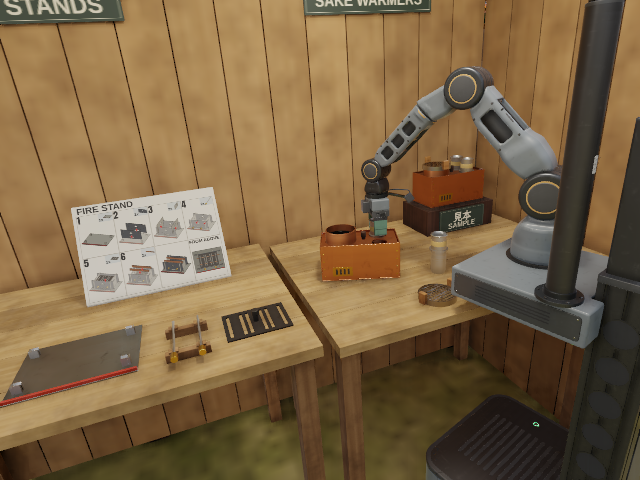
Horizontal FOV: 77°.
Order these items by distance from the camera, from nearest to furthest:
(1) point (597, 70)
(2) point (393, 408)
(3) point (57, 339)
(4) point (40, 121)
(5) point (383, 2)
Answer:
(1) point (597, 70), (3) point (57, 339), (4) point (40, 121), (5) point (383, 2), (2) point (393, 408)

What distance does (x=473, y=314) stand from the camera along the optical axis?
105.4 centimetres

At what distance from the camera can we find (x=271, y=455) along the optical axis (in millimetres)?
1621

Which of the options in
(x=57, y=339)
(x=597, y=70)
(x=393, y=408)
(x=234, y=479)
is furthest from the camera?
(x=393, y=408)

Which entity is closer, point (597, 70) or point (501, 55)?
point (597, 70)

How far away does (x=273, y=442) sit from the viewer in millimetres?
1679

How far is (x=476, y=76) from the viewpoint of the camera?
921 millimetres

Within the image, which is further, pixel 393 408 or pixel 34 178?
pixel 393 408

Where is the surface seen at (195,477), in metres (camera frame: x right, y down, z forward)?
(-0.480, 0.917, 1.554)

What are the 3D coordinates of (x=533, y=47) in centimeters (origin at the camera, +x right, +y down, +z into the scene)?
(75.3, -67.9, 142.0)

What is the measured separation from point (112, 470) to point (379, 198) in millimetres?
1509

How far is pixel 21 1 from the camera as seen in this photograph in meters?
1.11

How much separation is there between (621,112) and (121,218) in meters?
1.53

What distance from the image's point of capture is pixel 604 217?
1.29 m

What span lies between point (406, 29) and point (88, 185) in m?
1.25

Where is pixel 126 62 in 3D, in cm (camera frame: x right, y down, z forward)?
(-59.7, -54.7, 124.2)

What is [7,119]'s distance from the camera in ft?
3.89

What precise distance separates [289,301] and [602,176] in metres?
1.06

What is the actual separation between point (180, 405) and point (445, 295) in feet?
4.00

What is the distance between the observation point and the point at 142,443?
168.5 centimetres

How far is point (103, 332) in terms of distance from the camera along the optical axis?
3.421 feet

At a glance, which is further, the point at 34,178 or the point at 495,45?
the point at 495,45

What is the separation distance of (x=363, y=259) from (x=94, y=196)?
0.91m
